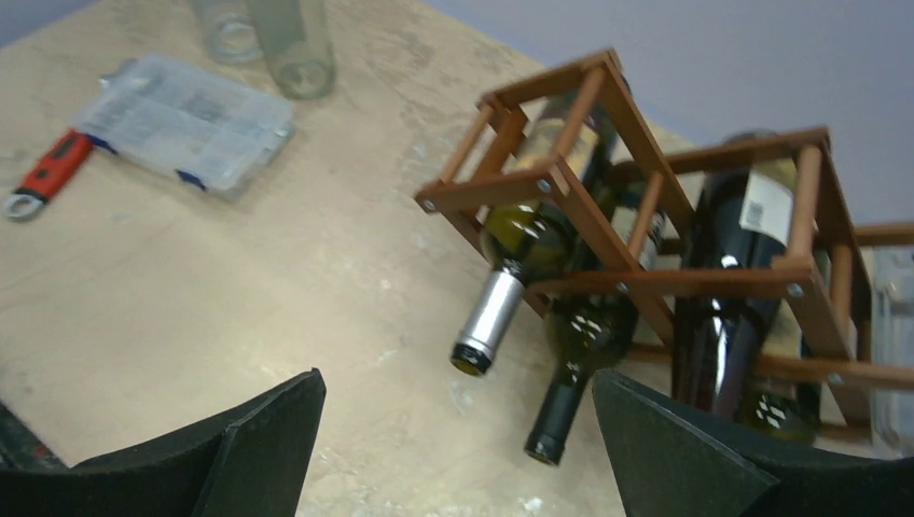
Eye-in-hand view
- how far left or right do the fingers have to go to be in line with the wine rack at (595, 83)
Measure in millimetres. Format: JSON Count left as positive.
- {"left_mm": -95}
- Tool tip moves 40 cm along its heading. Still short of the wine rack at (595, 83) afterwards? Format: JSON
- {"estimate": false}
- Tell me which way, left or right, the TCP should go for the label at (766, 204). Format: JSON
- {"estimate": "right"}
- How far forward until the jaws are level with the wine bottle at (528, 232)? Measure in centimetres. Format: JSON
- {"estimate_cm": 17.7}
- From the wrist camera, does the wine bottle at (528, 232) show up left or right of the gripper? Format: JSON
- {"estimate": "right"}
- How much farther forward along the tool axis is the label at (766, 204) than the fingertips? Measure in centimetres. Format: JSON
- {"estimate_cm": 19.6}
